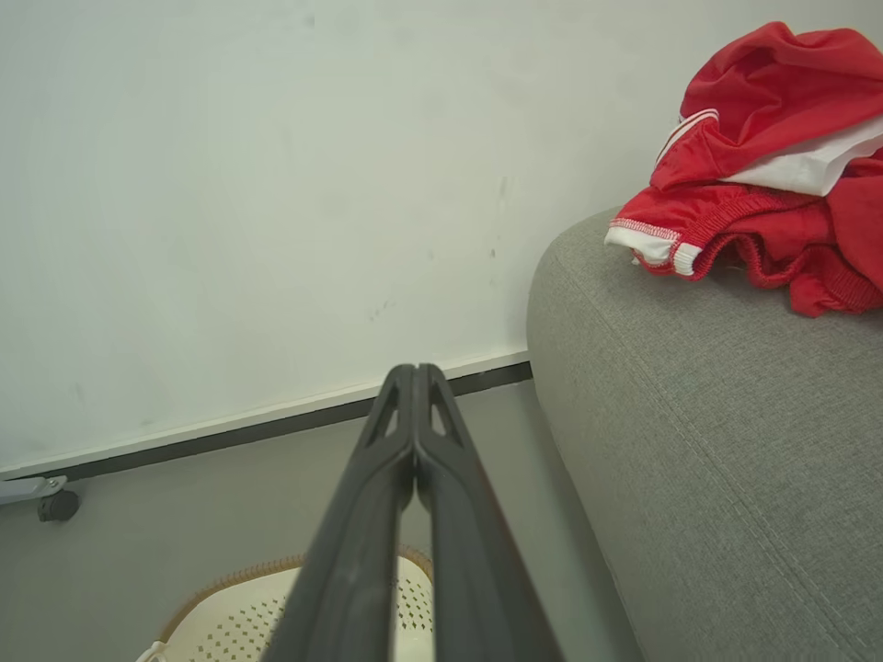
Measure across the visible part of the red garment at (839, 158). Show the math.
Physical span ≈ 15.8 cm
Endpoints: (797, 310), (871, 44)
Span in pixels = √((871 - 797)² + (310 - 44)²) = 276 px
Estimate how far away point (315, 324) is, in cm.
71.0
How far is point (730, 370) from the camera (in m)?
0.268
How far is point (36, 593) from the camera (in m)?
0.689
